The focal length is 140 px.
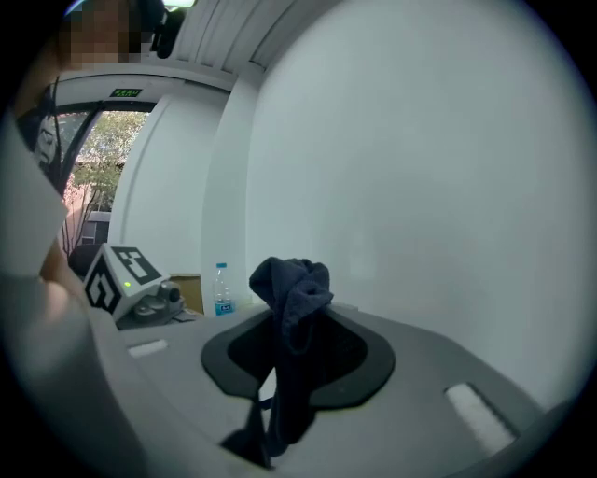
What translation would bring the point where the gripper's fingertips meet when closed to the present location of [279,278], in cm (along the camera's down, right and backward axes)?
(-2.5, -0.7, 1.6)

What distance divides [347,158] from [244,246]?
0.539 meters

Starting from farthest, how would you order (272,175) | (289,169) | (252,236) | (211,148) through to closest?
(211,148) → (252,236) → (272,175) → (289,169)

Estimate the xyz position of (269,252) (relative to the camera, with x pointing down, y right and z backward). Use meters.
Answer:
(0.051, -0.098, -0.435)

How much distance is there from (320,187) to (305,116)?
0.252m

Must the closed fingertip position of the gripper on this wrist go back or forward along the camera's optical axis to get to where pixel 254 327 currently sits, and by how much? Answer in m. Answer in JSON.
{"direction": "back", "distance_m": 0.037}

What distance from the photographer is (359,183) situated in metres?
0.212

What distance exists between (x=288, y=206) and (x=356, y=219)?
7.85 inches

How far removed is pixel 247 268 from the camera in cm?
57.6

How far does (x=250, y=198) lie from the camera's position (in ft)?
1.952

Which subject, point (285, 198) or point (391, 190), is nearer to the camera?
point (391, 190)

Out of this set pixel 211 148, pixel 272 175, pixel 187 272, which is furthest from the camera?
pixel 211 148

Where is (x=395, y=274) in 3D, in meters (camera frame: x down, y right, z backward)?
(0.051, 0.127, -0.163)

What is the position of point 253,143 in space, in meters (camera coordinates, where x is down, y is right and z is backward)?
(-0.505, -0.255, -0.664)

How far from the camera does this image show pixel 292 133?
0.379 metres

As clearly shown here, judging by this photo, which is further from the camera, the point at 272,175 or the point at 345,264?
the point at 272,175

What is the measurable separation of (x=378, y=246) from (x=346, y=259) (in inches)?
2.27

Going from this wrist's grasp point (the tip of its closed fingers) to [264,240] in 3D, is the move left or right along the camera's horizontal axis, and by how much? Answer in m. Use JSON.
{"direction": "left", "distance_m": 0.113}

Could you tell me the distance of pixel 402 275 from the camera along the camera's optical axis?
6.16 inches

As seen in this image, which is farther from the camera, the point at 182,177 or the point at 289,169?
the point at 182,177

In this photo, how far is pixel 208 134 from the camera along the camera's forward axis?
0.849m

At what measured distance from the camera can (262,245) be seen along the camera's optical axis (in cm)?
47.5

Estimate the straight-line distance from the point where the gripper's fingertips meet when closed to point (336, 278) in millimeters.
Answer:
152

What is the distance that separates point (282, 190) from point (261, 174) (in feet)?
0.648

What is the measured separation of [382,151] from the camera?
0.179 meters

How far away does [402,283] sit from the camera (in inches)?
6.12

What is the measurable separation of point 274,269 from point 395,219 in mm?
170
